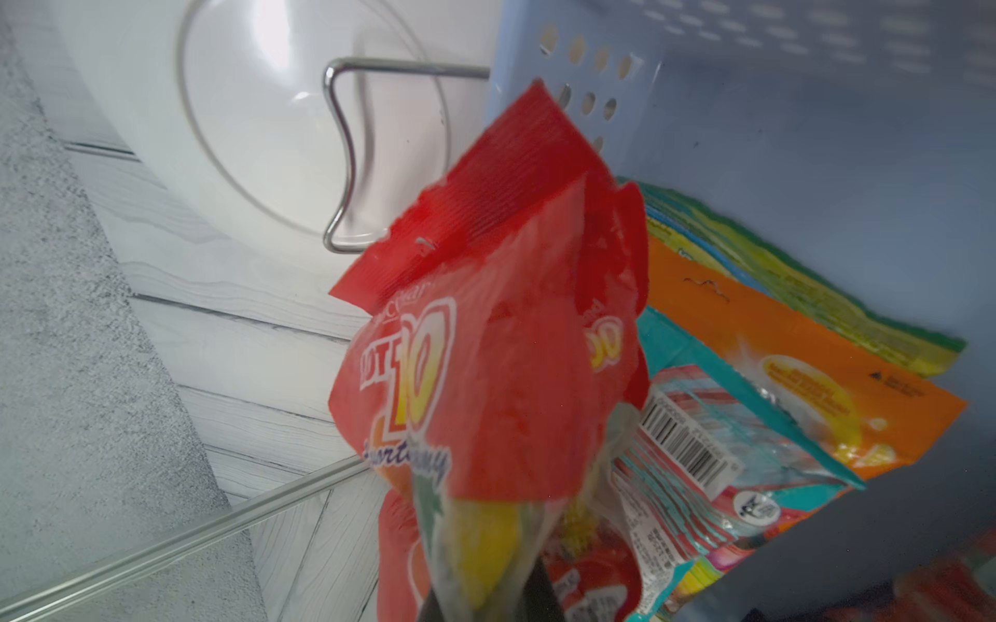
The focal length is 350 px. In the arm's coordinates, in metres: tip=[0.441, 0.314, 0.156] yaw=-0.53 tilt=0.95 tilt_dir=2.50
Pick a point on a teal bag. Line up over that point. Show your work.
Teal bag: at (700, 446)
Going straight down, the gripper lands at: (651, 427)
Offset right in the picture ≈ 0.016 m
Offset up in the picture ≈ 0.000 m
Picture right, in the arm's axes = (cos(yaw), sin(yaw)) = (cos(-0.53), sin(-0.53)) = (0.863, -0.506)
Picture up, in the arm's axes = (-sin(yaw), cos(yaw)) = (0.506, 0.863)
Move = offset right × picture right + offset up × picture up = 0.016 × (0.863, -0.506) + 0.000 × (0.506, 0.863) = (0.014, -0.008) m
Target = tip + move = (0.441, 0.314) + (0.014, -0.008) = (0.455, 0.306) m
Distance to move = √(0.014² + (-0.008)²) = 0.016 m
Lined up before the move (within 0.02 m)? 0.016 < 0.02, so yes
